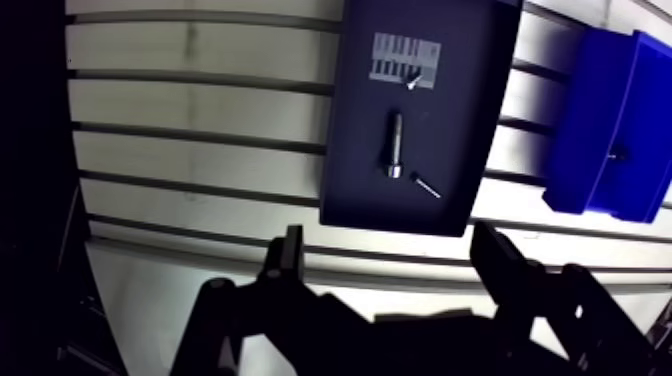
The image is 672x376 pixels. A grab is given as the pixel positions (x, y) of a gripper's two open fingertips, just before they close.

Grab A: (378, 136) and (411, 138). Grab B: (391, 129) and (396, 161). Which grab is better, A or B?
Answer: A

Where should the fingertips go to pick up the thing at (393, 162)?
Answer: [[376, 142], [412, 142]]

